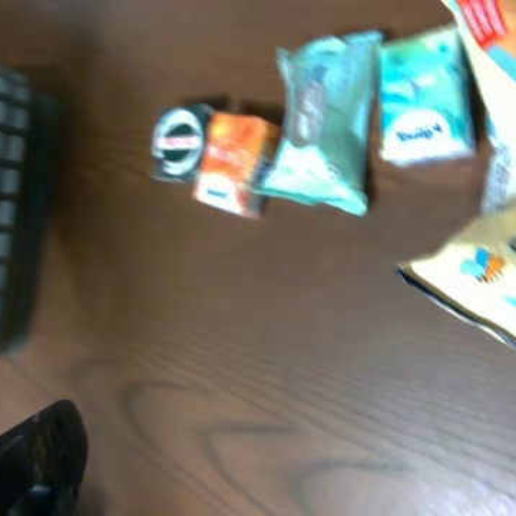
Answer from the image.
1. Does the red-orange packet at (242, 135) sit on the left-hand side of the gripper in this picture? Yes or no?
yes
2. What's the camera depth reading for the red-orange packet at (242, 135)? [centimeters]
35
